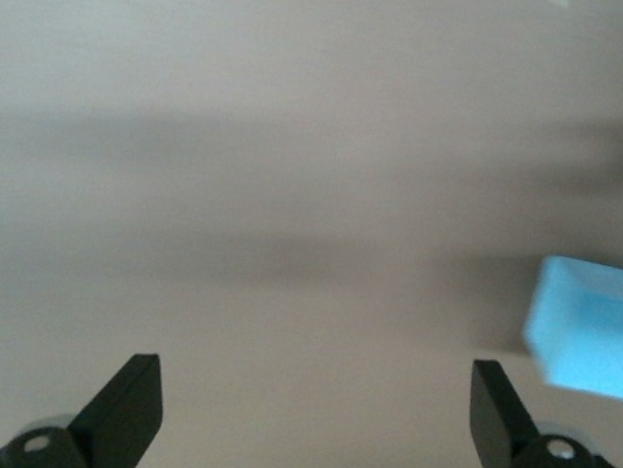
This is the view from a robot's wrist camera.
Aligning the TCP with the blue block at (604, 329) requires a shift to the right.
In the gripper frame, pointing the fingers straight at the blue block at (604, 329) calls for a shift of 14.5 centimeters right and 2.2 centimeters down.
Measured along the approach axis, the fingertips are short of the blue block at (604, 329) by 11.1 centimeters.
